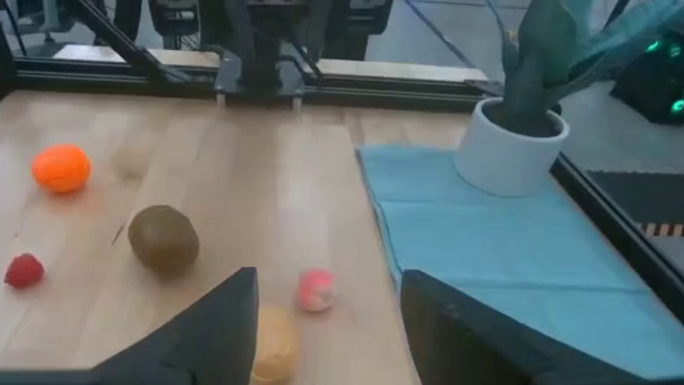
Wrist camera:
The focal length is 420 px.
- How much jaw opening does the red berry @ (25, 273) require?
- My estimate is 2.4 cm.
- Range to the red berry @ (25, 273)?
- Maybe 32.2 cm.
